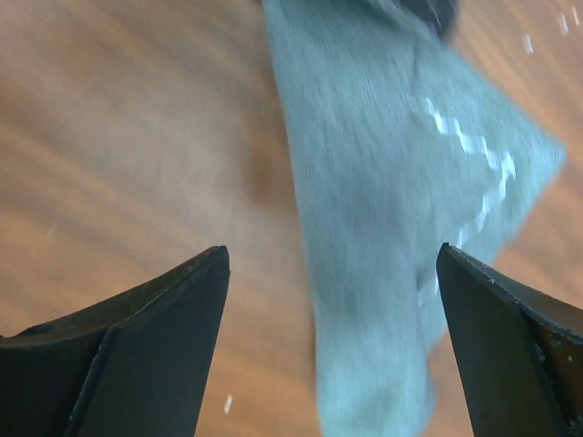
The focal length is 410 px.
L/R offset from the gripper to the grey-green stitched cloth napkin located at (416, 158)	right 4 cm
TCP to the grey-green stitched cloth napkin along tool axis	7 cm
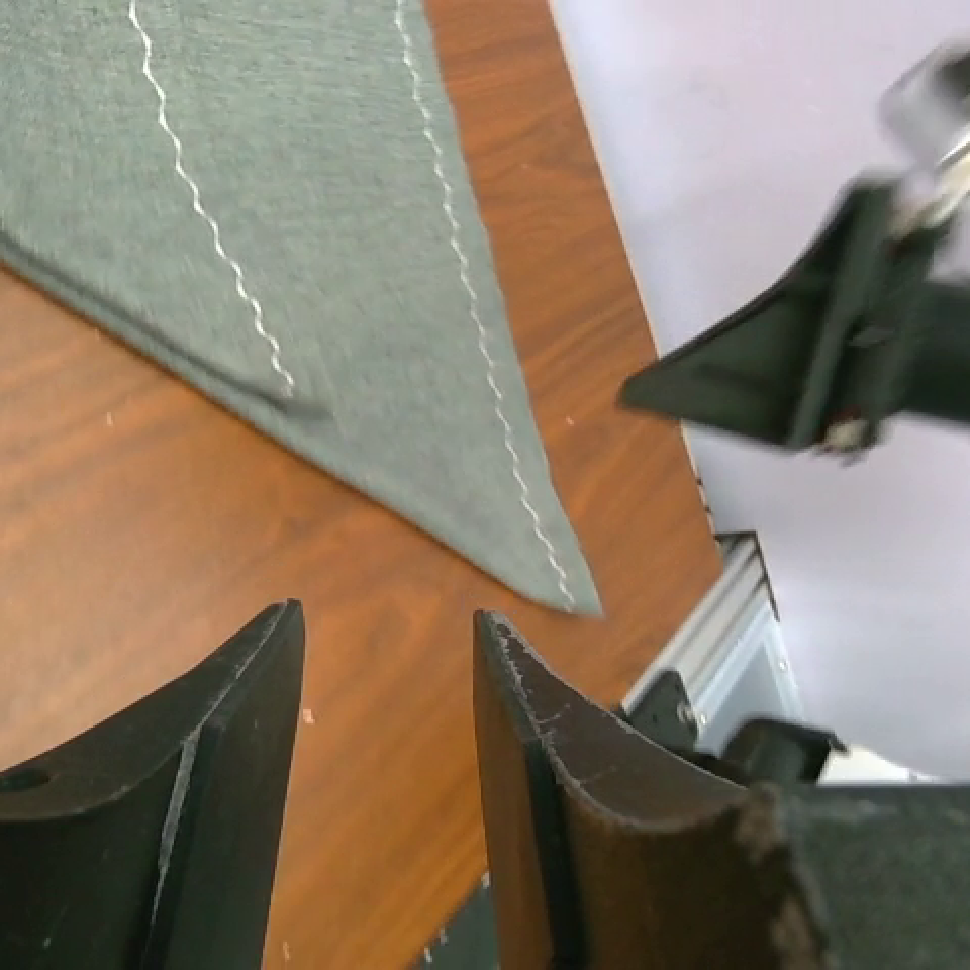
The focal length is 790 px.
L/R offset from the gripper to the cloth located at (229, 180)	left 9 cm
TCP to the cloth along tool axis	30 cm
